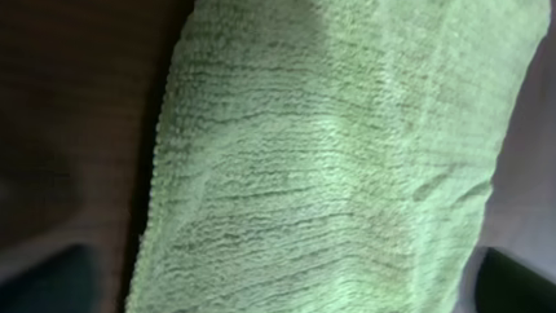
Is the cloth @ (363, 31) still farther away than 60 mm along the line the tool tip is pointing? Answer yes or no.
yes
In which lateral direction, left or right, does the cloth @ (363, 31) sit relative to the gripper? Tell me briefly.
That's right.
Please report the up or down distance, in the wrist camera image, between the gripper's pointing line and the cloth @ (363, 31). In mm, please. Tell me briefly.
It's 31 mm up.
